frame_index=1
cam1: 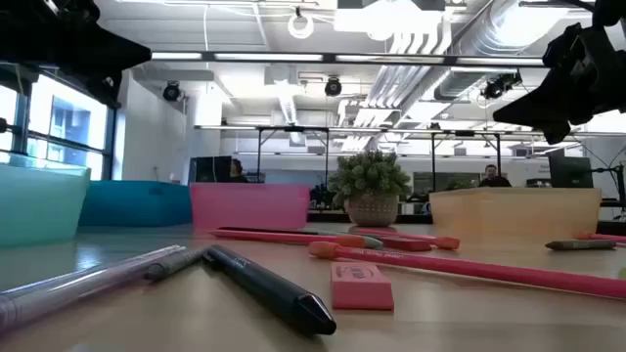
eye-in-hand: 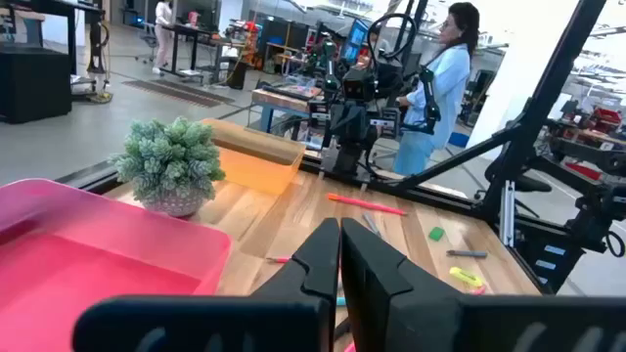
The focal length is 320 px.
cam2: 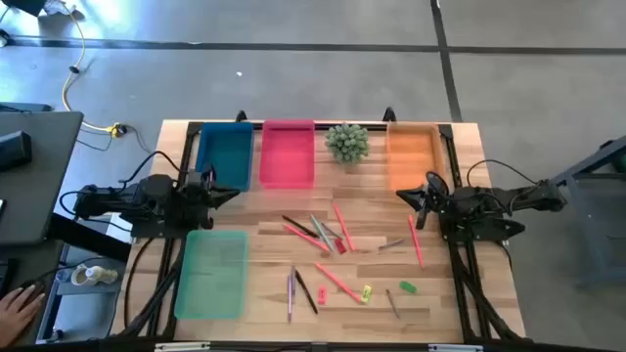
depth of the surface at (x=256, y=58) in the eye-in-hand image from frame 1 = 16.8 feet
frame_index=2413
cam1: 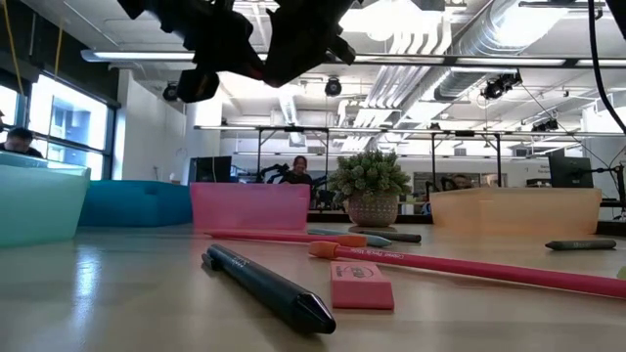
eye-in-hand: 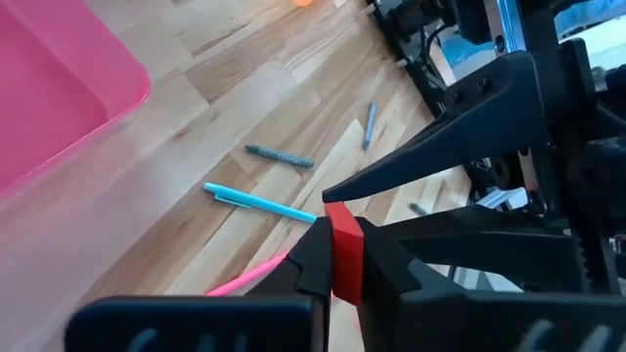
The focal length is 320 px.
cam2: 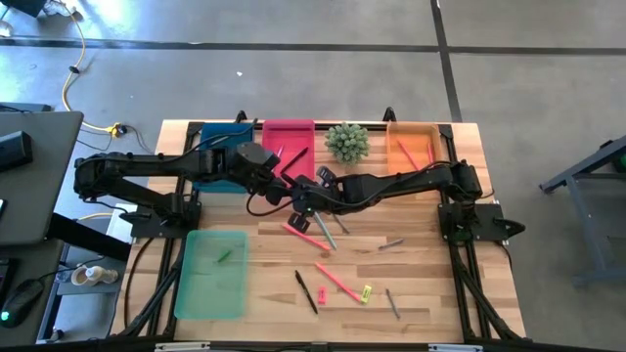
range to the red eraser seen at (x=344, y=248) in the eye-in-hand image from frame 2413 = 0.3 feet
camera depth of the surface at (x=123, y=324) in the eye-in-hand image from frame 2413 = 0.1 feet
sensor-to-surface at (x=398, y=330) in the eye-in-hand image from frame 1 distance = 0.2 feet
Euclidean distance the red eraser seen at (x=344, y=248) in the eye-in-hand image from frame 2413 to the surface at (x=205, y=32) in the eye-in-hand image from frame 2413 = 1.0 feet
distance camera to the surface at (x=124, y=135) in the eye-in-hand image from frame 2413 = 0.8 feet
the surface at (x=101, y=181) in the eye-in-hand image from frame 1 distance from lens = 1.6 feet
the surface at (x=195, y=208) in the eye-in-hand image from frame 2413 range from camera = 0.9 feet
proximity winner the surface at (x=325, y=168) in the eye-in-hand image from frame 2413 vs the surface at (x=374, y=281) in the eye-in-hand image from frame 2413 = the surface at (x=374, y=281) in the eye-in-hand image from frame 2413
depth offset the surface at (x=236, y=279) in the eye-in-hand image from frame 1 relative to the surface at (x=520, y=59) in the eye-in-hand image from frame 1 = -9.4 feet
